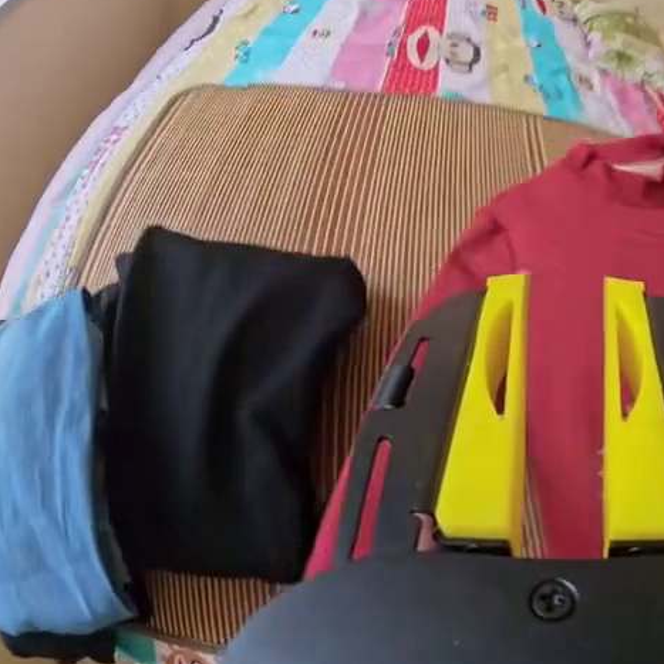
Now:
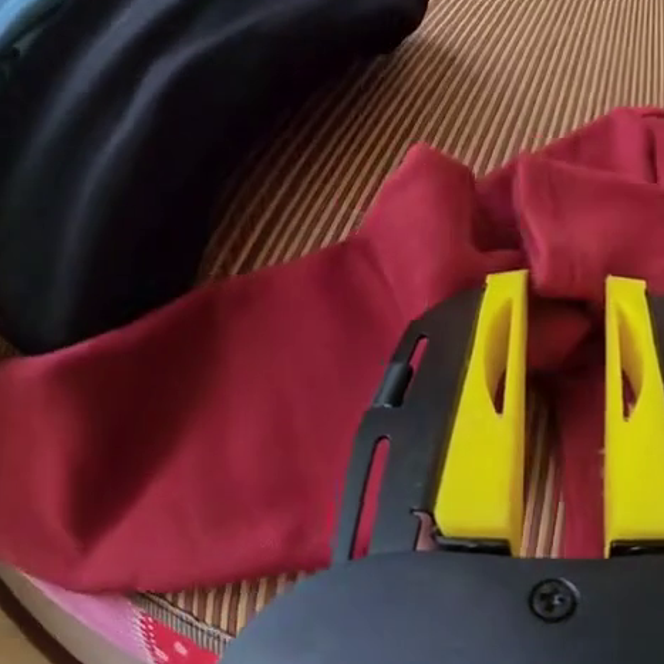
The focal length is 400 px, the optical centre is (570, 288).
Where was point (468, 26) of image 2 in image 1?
[387, 263]
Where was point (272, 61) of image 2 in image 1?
[309, 389]
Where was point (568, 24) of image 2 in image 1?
[452, 224]
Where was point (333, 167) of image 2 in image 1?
[355, 414]
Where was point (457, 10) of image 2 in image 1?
[373, 249]
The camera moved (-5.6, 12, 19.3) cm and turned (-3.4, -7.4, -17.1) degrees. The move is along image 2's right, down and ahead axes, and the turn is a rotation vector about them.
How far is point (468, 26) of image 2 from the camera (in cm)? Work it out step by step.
Same point in image 1: (387, 263)
Lens distortion: too large to triangulate
Estimated depth ≈ 31.7 cm
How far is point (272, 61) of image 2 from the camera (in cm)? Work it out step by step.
Same point in image 1: (309, 389)
Lens distortion: too large to triangulate
Estimated depth ≈ 15.1 cm
